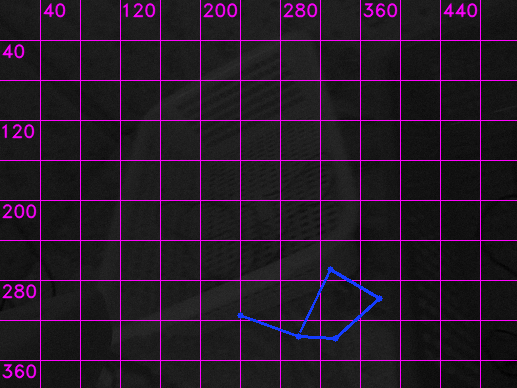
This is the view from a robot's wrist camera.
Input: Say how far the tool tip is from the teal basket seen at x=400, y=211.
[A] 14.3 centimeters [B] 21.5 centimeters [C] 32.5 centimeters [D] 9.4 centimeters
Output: [B] 21.5 centimeters
